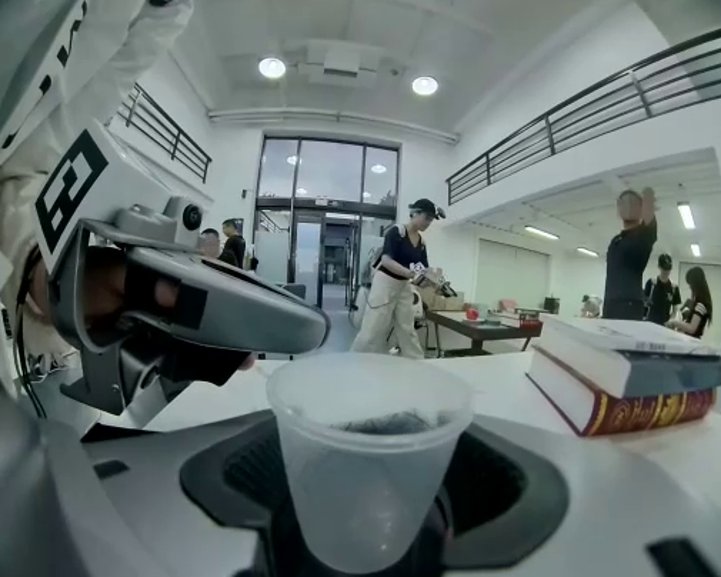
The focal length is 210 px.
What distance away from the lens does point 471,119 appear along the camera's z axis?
4075 millimetres

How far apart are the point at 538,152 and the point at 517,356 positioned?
3864mm

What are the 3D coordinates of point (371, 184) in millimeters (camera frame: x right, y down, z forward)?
(294, -2725, 5389)

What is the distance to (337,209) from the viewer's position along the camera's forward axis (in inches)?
207.28

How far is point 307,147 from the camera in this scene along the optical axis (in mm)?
5039

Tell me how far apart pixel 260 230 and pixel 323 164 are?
2.310 metres

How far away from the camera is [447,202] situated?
533.6cm

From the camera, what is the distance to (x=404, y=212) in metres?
5.216

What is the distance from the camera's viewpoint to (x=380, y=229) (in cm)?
555.4

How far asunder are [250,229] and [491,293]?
6.555 metres

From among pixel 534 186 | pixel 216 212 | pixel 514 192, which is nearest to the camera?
pixel 534 186

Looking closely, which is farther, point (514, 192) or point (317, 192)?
point (317, 192)

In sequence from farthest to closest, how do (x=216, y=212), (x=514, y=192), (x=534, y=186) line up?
(x=216, y=212) > (x=514, y=192) > (x=534, y=186)

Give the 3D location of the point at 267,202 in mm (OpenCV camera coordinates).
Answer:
(-2288, -2167, 4946)

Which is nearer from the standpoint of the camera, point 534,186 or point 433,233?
point 534,186

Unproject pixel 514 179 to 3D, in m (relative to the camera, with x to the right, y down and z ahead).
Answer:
(2.504, -1.838, 2.895)

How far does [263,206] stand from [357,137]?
2.936 meters

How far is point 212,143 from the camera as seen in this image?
435.1 cm

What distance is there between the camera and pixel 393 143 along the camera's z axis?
16.682 ft

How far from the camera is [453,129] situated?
4.706 m

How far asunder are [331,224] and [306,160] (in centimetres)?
182.8

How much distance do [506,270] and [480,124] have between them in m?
3.892

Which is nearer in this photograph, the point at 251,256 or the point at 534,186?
the point at 534,186
